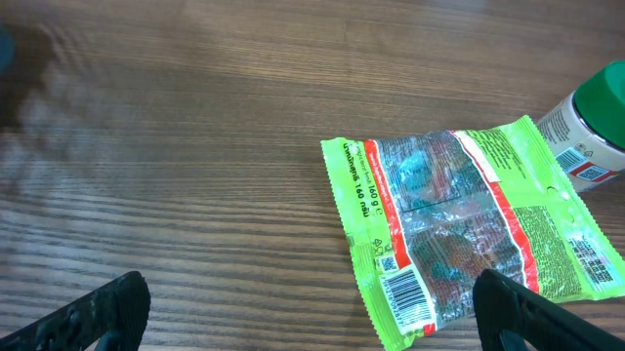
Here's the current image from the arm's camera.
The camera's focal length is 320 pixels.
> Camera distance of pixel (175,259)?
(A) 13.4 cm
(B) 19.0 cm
(B)
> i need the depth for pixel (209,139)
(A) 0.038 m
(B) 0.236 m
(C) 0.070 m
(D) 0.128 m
(B)
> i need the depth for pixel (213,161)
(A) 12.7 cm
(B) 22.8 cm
(B)
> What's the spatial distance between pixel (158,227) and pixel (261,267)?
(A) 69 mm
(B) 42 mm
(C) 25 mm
(A)
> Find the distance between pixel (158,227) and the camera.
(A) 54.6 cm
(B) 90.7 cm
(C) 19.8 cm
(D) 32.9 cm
(C)
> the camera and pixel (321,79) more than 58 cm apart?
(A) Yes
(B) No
(B)
